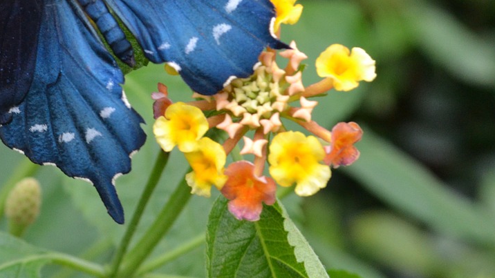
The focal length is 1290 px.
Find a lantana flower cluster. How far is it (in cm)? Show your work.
Location: (265, 123)
Edge pixels: (189, 181), (361, 49)
Size in pixels = √((361 − 189)² + (181 − 49)²) = 217 px
Physical size ≈ 3.0 cm
Distance from the camera = focal length × physical size / size in pixels = 1290 × 3.0 / 217 = 17.8 cm
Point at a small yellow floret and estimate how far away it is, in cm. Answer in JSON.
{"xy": [298, 163], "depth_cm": 17.7}
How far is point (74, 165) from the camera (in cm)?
18.9
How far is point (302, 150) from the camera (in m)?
0.18
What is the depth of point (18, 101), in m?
0.20
